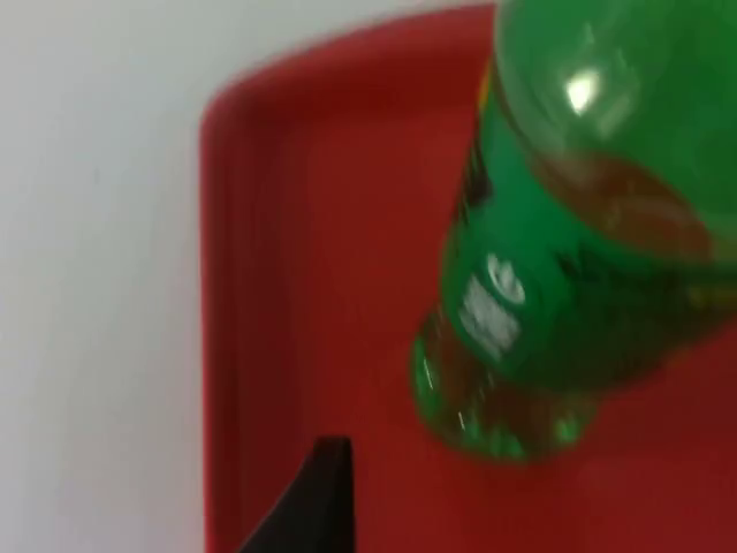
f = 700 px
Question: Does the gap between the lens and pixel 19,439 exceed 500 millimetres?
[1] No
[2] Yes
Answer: 1

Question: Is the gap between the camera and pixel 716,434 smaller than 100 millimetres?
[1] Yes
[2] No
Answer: 2

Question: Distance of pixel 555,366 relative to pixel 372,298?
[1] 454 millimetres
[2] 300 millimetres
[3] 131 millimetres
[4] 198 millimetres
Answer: 3

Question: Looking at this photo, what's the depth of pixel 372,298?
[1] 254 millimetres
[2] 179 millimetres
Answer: 1

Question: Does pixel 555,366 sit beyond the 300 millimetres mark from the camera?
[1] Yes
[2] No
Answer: 2

